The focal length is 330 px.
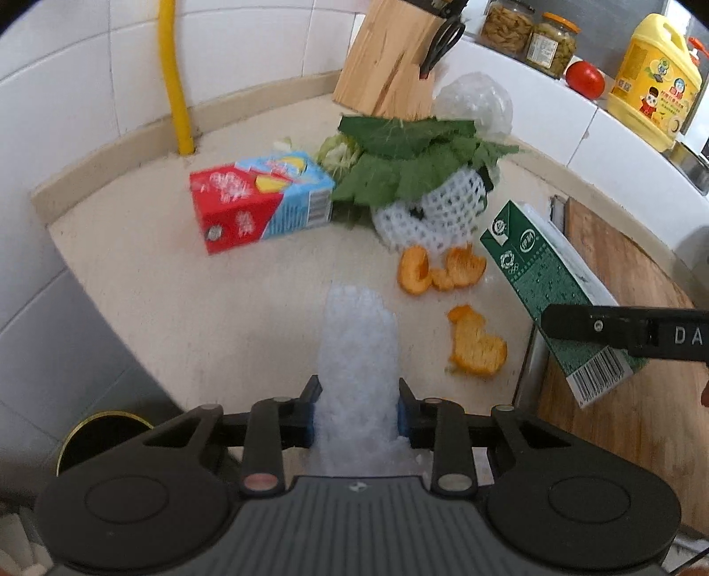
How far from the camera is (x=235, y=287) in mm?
228

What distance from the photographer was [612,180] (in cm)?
40.3

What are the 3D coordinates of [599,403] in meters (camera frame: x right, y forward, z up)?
(0.180, 0.189, -0.076)

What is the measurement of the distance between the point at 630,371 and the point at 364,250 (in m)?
0.217

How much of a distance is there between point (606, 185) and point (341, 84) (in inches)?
19.00

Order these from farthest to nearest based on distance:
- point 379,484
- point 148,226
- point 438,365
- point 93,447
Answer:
point 93,447 > point 148,226 > point 438,365 > point 379,484

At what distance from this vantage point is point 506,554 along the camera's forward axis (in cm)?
3.9

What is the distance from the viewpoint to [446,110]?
27.1 cm

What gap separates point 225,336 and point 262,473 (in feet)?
0.511

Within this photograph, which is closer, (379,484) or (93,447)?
(379,484)

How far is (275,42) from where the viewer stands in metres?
0.367

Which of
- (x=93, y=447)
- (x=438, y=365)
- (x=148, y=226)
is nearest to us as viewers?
(x=438, y=365)

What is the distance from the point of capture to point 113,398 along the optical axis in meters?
0.449

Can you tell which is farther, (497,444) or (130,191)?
(130,191)

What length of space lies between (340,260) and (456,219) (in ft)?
0.336

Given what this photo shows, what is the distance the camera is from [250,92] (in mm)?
389

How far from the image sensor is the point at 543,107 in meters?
0.405

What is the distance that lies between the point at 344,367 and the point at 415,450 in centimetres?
3.9

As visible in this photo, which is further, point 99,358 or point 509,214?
point 99,358

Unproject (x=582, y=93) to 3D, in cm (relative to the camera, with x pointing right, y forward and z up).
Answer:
(36.9, 36.3, 34.4)

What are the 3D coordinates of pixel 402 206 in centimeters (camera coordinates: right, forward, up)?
(3.6, 26.1, 7.8)

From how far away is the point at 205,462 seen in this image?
69 millimetres

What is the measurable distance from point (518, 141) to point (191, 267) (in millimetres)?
515
